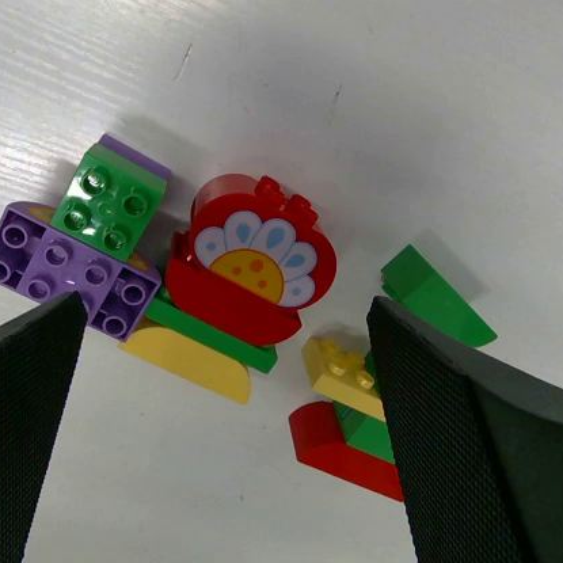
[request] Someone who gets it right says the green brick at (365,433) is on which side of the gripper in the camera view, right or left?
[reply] right
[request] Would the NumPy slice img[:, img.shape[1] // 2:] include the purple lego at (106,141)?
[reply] no
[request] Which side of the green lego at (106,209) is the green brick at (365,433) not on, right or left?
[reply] left
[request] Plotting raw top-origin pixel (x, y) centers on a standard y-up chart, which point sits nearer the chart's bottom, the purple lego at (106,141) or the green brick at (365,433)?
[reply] the purple lego
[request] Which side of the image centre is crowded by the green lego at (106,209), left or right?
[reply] left
